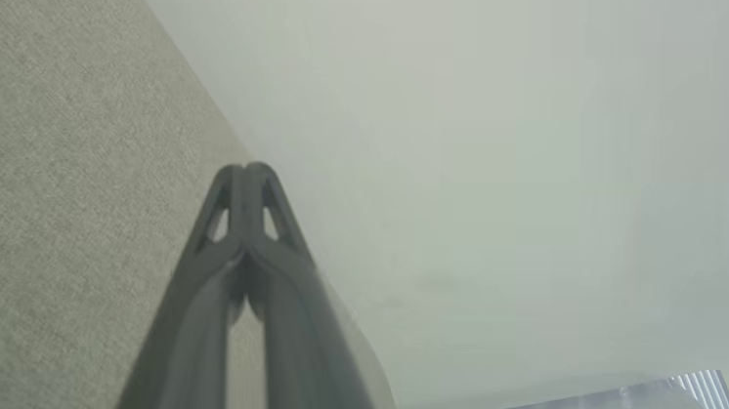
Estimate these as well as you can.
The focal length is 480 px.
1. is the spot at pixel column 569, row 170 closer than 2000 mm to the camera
yes
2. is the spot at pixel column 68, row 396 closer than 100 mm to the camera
no
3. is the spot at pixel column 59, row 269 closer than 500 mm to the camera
yes
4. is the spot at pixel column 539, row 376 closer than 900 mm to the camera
no
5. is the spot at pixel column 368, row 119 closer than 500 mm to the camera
no
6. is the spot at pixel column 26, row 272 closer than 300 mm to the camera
yes
